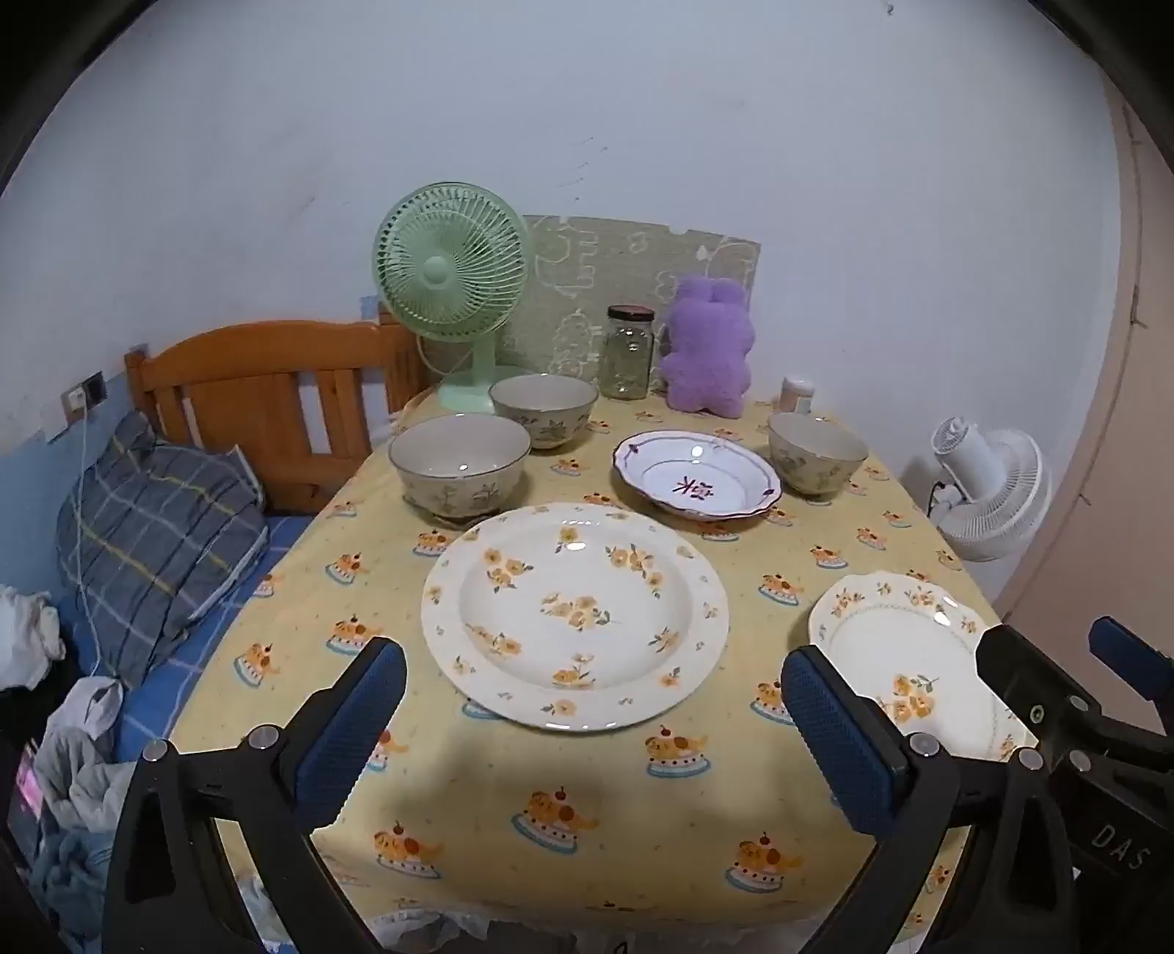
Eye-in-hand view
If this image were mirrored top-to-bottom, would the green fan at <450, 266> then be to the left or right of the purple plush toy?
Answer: left
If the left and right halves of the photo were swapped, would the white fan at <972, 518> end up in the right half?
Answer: no
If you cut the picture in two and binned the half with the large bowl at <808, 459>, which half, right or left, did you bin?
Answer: right
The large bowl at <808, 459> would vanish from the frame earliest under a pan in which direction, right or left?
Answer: left
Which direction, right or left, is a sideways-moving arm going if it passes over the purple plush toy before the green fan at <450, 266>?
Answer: left
